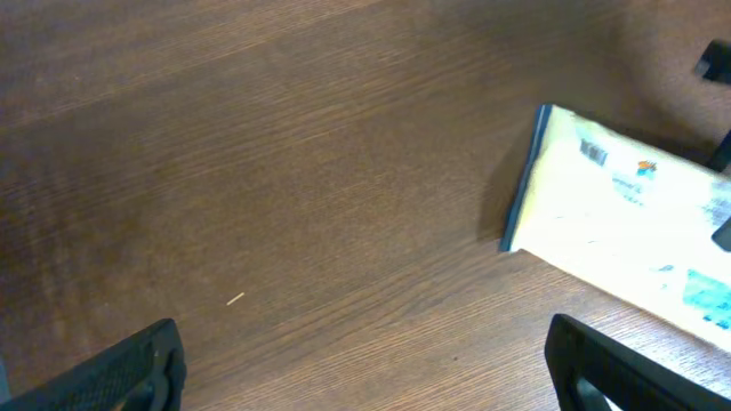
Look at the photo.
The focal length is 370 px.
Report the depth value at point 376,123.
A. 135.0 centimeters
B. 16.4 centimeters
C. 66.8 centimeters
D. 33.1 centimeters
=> D
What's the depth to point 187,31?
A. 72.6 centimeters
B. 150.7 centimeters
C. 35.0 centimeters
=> C
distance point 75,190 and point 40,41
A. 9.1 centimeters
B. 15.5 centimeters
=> B
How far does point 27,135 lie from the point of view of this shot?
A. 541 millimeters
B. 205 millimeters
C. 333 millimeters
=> C
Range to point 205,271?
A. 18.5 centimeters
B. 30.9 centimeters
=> B
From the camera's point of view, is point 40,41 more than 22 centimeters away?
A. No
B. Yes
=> B
